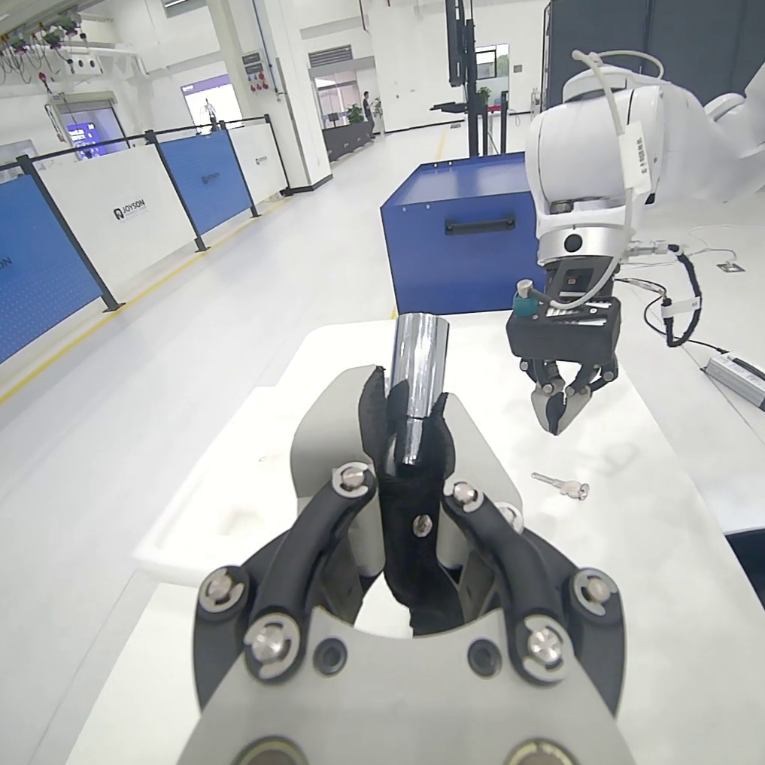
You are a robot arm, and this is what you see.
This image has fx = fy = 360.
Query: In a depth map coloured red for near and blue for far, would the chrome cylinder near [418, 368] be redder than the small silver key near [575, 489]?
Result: Yes.
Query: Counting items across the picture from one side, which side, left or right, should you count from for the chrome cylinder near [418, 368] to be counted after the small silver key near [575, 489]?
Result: Right.
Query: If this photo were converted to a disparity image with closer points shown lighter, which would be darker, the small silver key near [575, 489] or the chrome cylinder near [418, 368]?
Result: The small silver key.
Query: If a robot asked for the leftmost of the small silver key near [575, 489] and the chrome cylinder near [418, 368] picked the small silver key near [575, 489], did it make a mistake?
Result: Yes.
